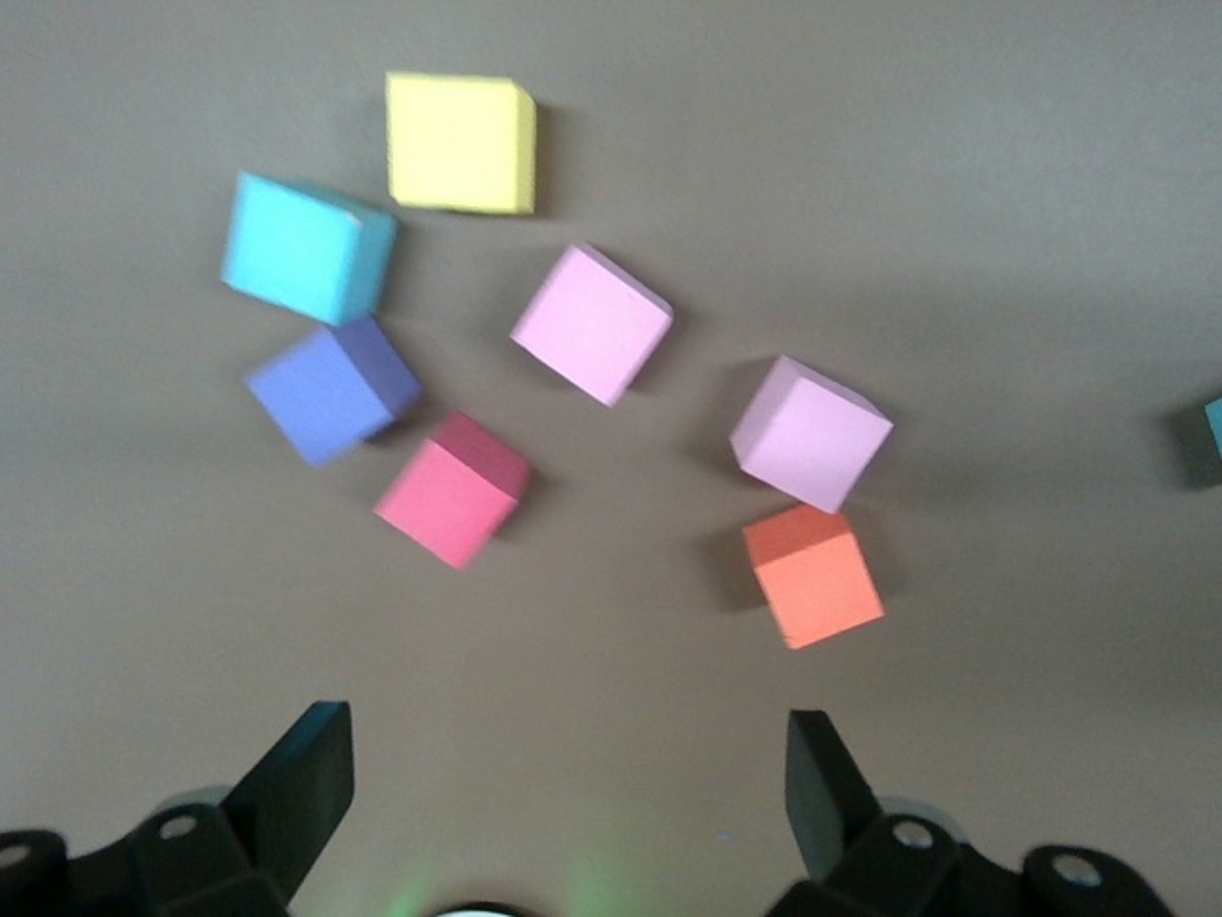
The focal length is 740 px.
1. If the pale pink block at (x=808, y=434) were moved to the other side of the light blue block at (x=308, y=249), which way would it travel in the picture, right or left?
left
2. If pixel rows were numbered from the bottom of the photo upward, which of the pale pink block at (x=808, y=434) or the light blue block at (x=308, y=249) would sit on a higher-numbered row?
the light blue block
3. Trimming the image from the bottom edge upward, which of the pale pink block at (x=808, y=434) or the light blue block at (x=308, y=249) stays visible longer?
the light blue block
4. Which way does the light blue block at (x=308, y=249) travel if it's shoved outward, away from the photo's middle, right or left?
left
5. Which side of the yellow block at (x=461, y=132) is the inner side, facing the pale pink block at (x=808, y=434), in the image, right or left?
right
